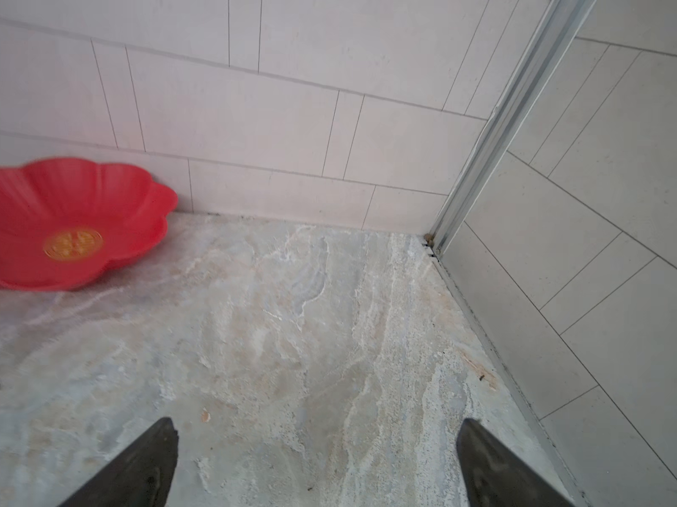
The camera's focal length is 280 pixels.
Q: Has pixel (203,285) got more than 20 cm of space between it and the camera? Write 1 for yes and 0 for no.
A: 1
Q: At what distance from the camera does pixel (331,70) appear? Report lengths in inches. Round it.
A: 16 in
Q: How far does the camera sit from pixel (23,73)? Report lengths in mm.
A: 325 mm
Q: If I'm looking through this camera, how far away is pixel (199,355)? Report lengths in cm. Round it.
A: 28 cm
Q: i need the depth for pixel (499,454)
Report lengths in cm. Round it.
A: 8 cm
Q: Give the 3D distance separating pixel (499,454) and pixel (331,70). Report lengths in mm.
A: 433 mm
